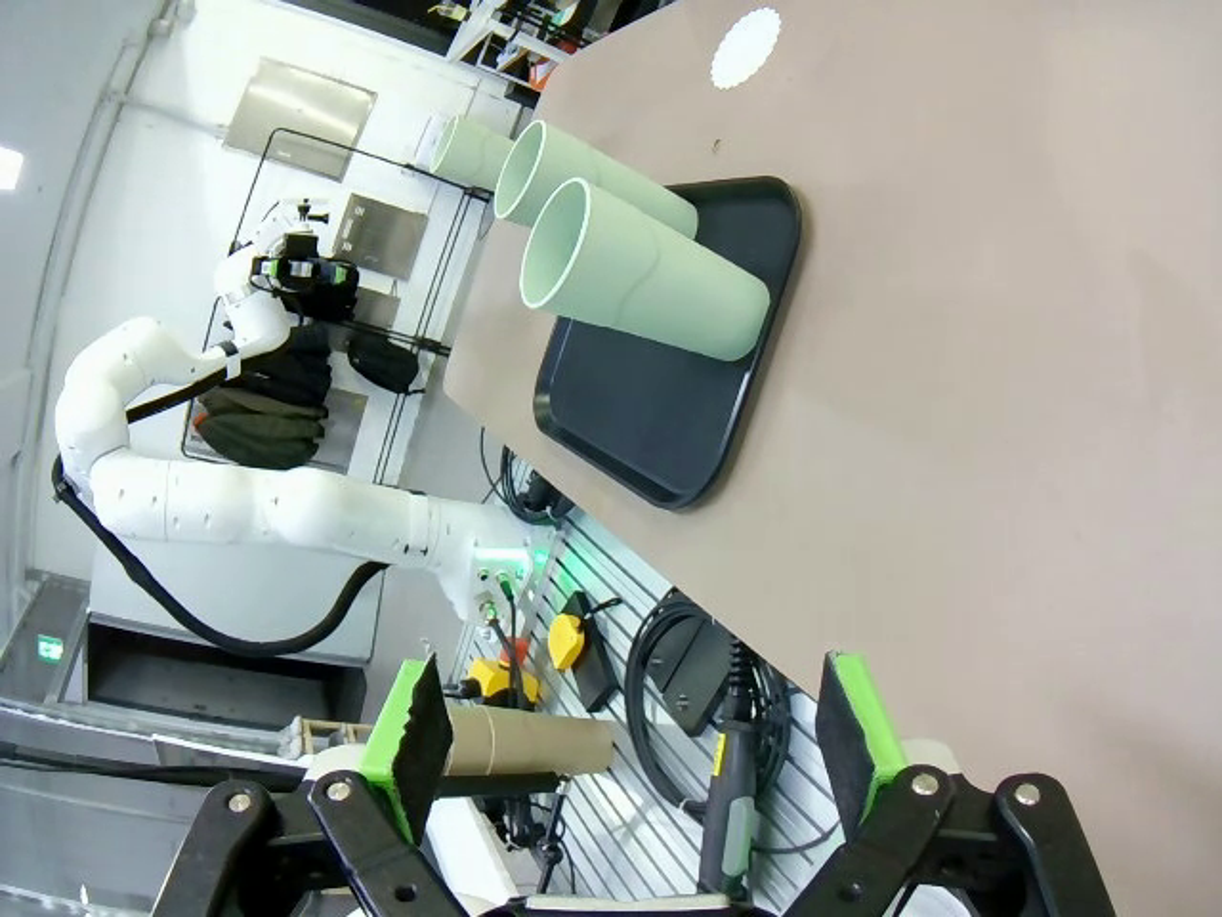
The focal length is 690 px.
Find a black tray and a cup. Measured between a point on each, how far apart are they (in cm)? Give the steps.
Black tray: pixel (646, 409), depth ≈ 58.0 cm
Cup: pixel (604, 266), depth ≈ 39.1 cm
Offset in the image plane ≈ 7.3 cm
Depth offset = 58.0 - 39.1 = 18.9 cm
Distance = sqrt(offset in the image plane^2 + depth offset^2) = sqrt(7.3^2 + 18.9^2) = 20.3 cm
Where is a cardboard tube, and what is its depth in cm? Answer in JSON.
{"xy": [499, 740], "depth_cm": 69.0}
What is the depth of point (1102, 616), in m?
0.244
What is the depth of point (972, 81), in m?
0.338
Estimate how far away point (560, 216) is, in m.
0.430
